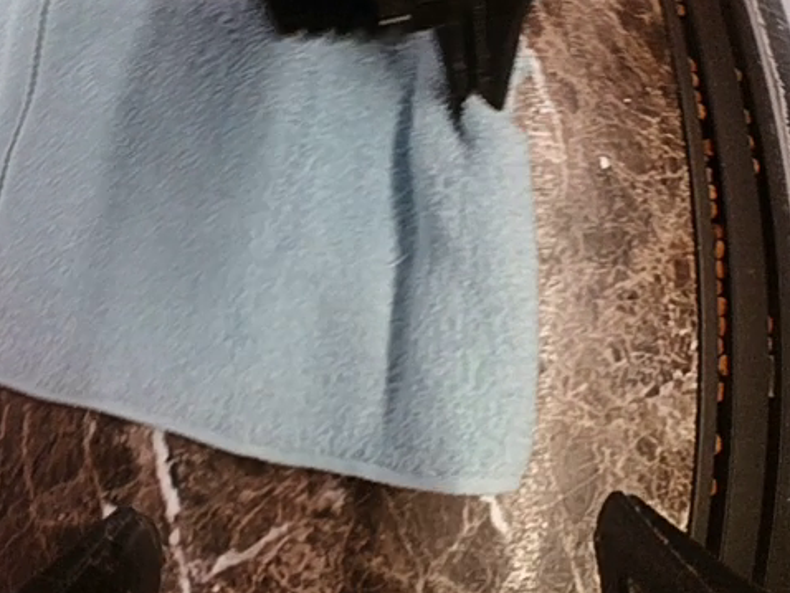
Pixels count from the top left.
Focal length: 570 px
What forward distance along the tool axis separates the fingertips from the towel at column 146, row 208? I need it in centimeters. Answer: 11.9 cm.
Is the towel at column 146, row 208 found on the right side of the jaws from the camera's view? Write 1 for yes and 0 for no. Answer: 0
